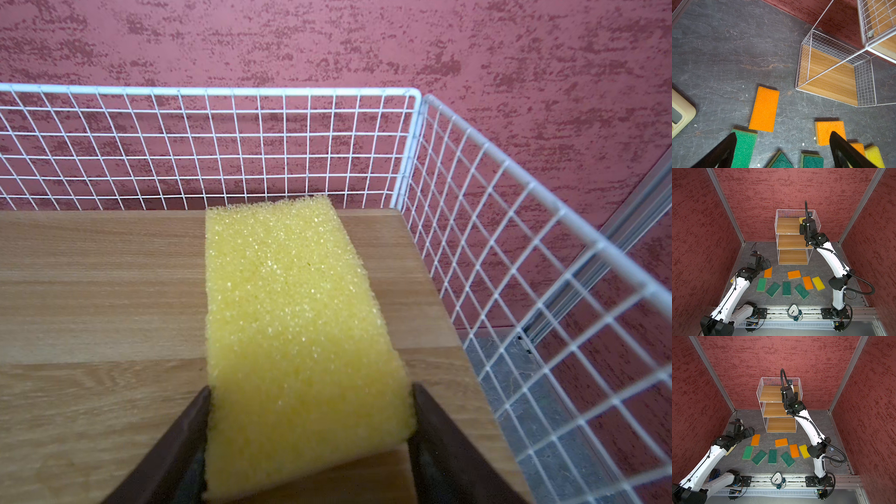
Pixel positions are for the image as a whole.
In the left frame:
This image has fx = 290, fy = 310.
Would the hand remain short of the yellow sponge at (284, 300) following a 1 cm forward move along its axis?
Yep
